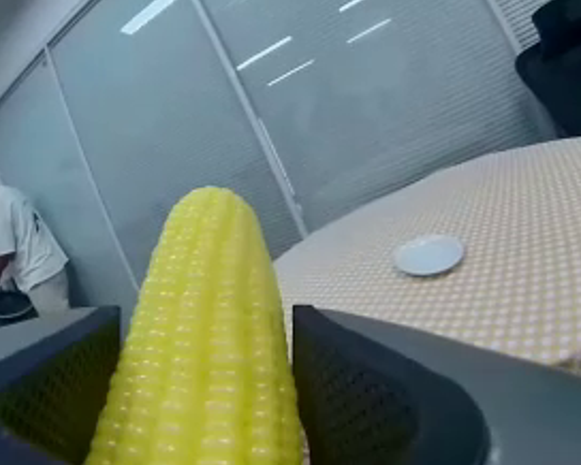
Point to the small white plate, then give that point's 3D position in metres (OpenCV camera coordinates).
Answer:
[430,257], at (0.260, 0.051, 0.622)

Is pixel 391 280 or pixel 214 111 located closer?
pixel 391 280

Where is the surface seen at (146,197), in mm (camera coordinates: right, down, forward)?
(-754, -167, 1597)

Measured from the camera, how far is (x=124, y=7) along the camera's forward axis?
1.264 meters

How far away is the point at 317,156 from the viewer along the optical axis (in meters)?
1.346

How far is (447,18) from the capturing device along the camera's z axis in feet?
3.465

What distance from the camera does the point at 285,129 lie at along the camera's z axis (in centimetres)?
133.2

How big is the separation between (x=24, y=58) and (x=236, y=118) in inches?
66.35

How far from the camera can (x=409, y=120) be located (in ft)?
4.014

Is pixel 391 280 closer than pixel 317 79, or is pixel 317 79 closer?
pixel 391 280

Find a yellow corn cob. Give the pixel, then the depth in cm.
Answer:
(197, 429), 7.2 cm

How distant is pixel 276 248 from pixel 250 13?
1060 millimetres

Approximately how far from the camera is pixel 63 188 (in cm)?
173.8

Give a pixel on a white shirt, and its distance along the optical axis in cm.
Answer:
(11, 237), 153.9 cm

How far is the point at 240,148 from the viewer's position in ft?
4.591

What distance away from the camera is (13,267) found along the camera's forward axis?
5.162ft

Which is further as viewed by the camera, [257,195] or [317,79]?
[257,195]

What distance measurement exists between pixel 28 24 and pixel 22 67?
1.026 feet

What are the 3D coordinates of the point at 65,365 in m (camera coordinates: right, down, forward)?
(-0.049, 0.034, 0.064)

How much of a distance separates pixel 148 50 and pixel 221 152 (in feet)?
2.169
